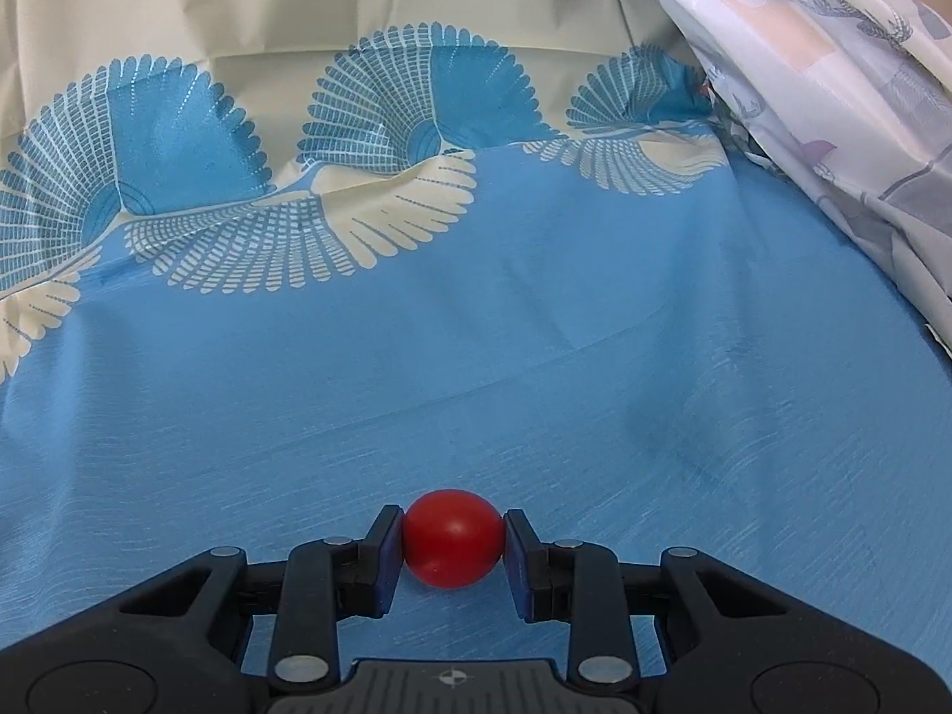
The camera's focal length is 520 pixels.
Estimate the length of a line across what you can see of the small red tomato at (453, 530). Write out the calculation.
Real size ≈ 2.6 cm
Endpoints: (453, 489), (453, 589)
Size in the image = 589 - 489 = 100 px
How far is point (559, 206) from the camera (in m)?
0.327
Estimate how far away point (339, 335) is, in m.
0.243
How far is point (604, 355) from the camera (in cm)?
22.5
